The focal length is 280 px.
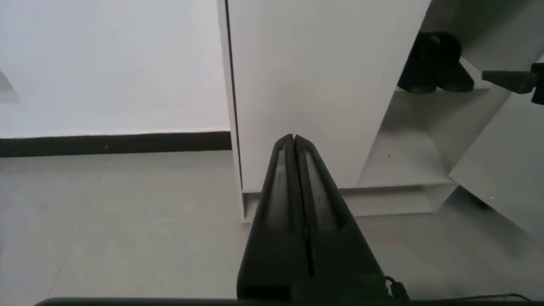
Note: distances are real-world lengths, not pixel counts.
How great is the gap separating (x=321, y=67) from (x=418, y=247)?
609 mm

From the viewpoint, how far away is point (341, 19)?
0.385 m

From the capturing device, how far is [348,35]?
1.317 feet

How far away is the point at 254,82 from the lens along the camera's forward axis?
0.444 meters

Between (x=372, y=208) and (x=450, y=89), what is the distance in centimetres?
39.4

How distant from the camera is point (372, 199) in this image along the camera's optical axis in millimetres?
830

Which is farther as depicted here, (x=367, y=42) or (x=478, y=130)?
(x=478, y=130)

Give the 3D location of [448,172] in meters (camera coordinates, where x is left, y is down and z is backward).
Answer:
(-0.476, 0.043, -0.725)

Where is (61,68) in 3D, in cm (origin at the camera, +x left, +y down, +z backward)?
(52.8, -22.6, -70.1)

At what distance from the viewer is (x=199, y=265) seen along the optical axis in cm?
69.4

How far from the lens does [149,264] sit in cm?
69.1

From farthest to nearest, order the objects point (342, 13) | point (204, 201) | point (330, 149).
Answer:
point (204, 201)
point (330, 149)
point (342, 13)

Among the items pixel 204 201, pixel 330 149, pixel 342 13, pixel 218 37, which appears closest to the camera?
pixel 342 13

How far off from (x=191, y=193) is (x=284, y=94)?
0.483 metres

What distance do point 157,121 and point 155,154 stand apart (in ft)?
0.390

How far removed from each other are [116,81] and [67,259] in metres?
0.475

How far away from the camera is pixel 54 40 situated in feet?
2.156

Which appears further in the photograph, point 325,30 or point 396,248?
point 396,248

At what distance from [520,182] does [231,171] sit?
70.6 cm

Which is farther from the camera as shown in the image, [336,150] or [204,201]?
[204,201]

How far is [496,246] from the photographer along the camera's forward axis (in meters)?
0.771

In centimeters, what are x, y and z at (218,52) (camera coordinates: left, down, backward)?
(12.8, -26.3, -69.5)

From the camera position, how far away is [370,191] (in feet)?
2.765
